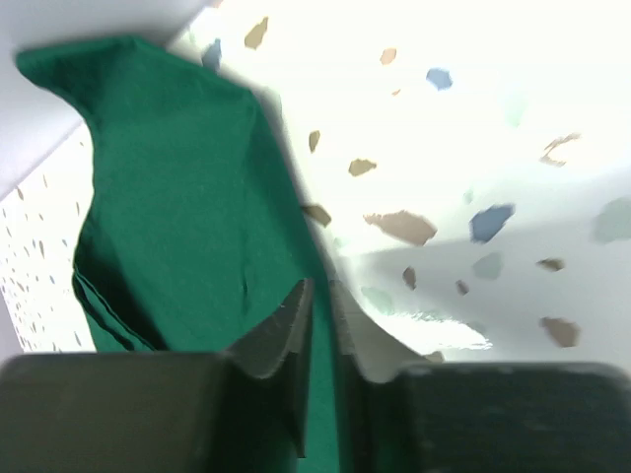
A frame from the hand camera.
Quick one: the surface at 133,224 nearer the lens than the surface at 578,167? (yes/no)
No
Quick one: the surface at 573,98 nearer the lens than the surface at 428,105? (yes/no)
Yes
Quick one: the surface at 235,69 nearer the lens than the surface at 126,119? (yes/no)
Yes
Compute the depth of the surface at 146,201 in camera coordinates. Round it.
Around 0.25 meters
